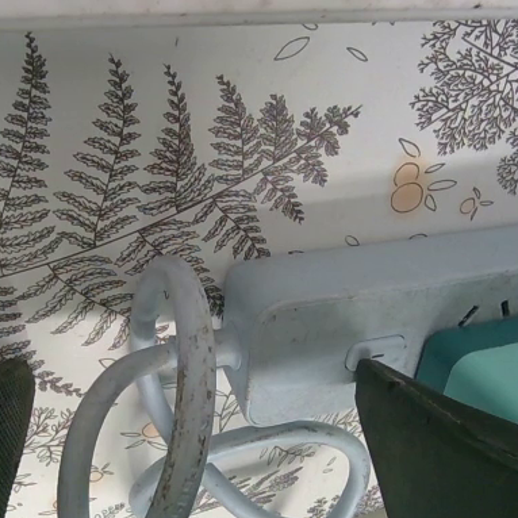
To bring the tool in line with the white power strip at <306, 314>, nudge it right.
